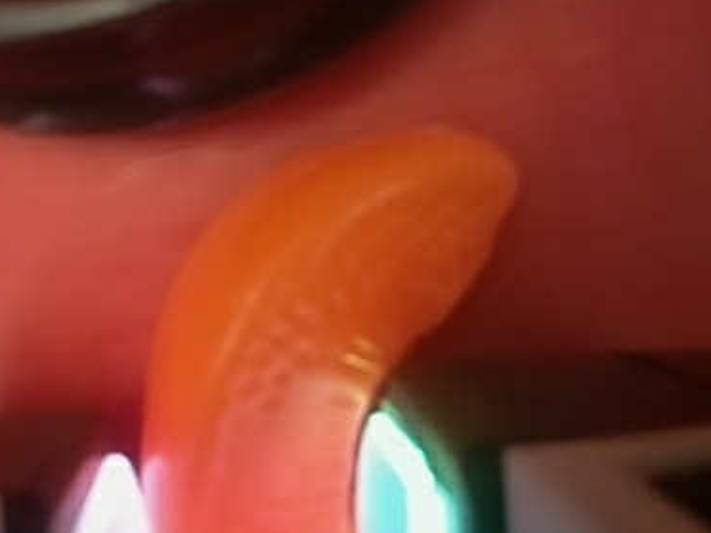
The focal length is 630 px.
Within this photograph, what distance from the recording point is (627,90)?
0.067 m

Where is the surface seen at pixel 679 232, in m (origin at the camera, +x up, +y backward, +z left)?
(0.004, -0.069, -0.034)

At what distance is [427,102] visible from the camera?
66 millimetres

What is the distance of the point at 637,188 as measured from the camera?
0.069m

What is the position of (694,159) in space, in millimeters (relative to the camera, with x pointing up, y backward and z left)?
(11, -69, -35)

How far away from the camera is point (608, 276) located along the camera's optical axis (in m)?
0.069

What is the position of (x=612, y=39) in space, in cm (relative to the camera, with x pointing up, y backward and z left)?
(2.3, -6.7, -2.7)

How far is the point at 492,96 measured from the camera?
6.7cm

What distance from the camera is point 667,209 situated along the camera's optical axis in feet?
0.227

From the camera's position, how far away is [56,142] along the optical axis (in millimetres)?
65

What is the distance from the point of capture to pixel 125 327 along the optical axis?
68 millimetres

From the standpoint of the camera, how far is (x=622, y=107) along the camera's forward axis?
6.8cm

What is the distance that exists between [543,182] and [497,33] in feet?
0.053
